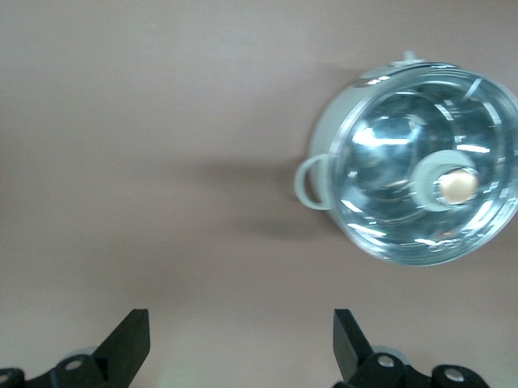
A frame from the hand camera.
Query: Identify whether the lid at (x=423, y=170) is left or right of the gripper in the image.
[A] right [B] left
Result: [A] right
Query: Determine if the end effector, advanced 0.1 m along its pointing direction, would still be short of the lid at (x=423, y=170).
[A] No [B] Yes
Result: [B] Yes
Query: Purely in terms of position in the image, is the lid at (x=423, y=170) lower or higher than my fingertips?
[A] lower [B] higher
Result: [B] higher
